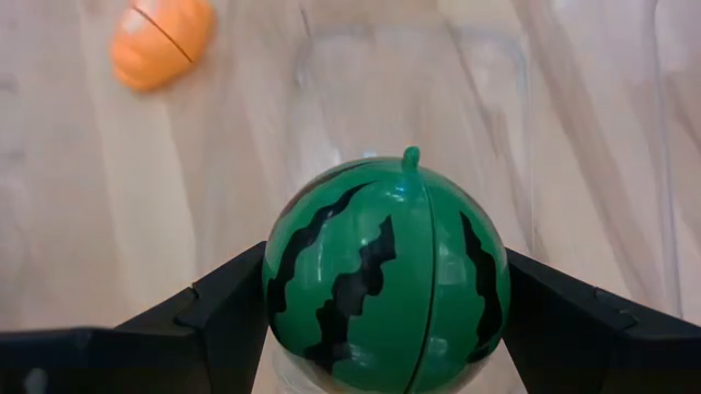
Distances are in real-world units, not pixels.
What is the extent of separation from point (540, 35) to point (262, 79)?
0.607 feet

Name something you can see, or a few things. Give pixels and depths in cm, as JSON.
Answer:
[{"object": "round green toy watermelon", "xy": [386, 273], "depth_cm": 7.2}]

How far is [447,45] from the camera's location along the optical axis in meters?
0.23

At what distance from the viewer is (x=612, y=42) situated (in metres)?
0.23

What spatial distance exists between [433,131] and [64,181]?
23.7cm

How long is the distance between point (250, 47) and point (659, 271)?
288 mm

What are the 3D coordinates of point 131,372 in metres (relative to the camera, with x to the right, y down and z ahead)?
(-0.029, 0.022, 0.045)

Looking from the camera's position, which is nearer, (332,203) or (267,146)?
(332,203)

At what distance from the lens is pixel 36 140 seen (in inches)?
9.03

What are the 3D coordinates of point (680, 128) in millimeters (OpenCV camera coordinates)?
(203, -45, 218)

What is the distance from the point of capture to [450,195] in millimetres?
80

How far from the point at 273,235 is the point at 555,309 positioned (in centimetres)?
6.5

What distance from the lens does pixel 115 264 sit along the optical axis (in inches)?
8.45

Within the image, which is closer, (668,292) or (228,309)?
(228,309)

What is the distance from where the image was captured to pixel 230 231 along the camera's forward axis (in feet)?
0.71

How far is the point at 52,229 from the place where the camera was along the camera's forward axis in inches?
8.63

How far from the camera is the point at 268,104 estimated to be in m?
0.23

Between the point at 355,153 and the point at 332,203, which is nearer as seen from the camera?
the point at 332,203
